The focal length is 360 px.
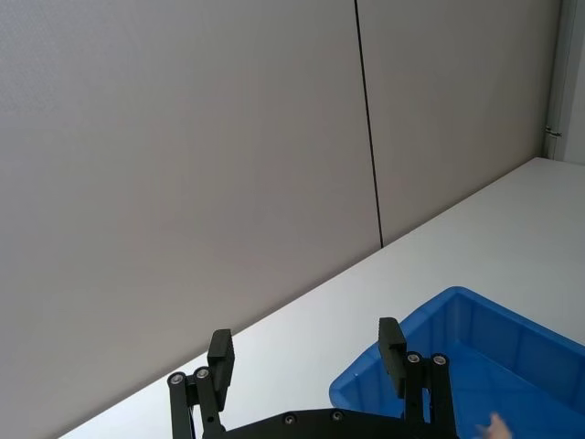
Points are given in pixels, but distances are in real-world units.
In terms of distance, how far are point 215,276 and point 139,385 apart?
0.147 m

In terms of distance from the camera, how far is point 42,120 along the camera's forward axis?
0.956ft

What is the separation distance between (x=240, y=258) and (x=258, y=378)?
0.134 meters

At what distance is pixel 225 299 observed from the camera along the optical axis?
1.428 feet

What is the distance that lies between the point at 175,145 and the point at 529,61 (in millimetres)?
613

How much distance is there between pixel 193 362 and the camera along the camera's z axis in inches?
16.73

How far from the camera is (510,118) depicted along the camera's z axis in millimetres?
632

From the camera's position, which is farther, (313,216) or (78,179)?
(313,216)

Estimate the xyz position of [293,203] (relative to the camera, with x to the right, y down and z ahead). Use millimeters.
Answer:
(0, -13, 447)

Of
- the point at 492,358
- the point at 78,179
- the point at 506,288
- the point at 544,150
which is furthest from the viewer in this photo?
the point at 544,150

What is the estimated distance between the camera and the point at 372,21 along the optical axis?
1.418ft

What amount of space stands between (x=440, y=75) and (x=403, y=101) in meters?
0.078

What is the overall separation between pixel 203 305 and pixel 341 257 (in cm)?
20.4

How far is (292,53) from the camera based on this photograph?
0.390 metres

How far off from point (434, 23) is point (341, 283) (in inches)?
14.75

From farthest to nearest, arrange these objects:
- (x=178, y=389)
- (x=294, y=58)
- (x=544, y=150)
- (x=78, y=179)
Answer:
(x=544, y=150), (x=294, y=58), (x=78, y=179), (x=178, y=389)

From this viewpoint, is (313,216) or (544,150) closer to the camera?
(313,216)

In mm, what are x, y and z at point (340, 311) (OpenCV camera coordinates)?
(58, 122, 452)

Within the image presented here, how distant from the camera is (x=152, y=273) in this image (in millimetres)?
377

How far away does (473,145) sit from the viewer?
1.982ft

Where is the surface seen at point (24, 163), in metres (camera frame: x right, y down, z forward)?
(-0.221, -0.042, 0.293)

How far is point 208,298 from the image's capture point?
42.2cm

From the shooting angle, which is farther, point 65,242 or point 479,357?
point 479,357
